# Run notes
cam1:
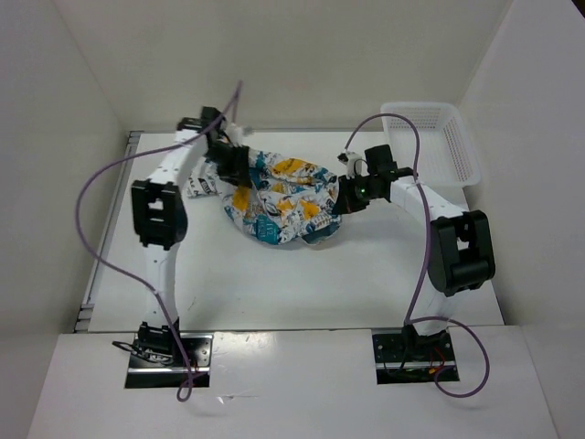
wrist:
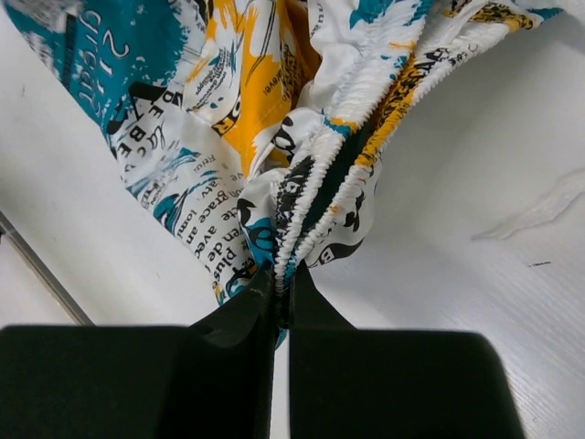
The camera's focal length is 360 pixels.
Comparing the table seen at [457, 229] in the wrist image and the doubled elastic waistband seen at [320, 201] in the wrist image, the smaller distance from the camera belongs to the doubled elastic waistband.
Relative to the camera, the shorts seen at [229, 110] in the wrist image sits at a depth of 204 millimetres.
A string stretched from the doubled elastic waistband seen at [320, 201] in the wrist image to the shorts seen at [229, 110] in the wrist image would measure 100 millimetres.
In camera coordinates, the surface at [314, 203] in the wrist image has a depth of 132 millimetres.
